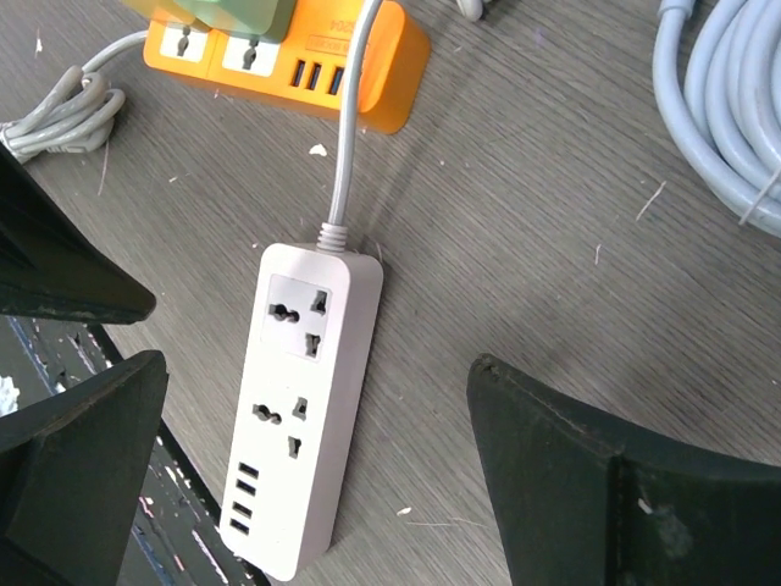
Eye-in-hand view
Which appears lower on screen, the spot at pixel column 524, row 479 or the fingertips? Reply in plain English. The spot at pixel column 524, row 479 is lower in the image.
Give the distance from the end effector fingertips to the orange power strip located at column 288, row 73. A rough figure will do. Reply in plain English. Distance is 158 millimeters.
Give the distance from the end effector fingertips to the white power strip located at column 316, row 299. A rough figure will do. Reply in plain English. Distance is 84 millimeters.
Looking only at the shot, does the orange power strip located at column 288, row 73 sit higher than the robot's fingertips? Yes.
